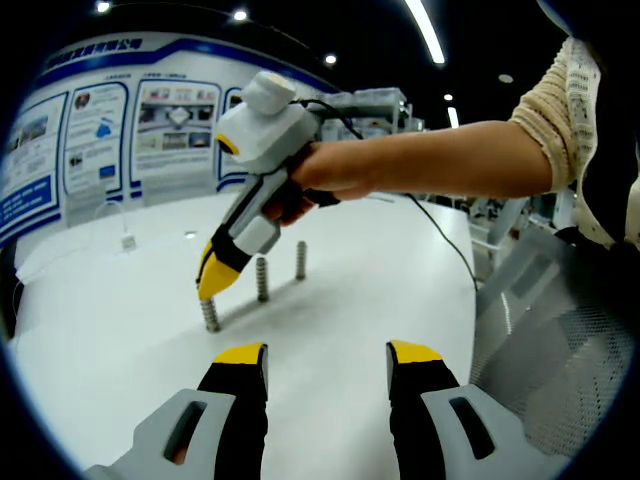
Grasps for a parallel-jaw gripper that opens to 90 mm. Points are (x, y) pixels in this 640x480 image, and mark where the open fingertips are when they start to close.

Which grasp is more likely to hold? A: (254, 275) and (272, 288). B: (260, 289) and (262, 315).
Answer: A

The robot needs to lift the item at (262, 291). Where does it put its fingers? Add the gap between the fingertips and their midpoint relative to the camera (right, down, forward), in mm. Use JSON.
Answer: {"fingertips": [[254, 288], [271, 276]], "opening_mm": 33, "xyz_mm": [-72, 44, 245]}

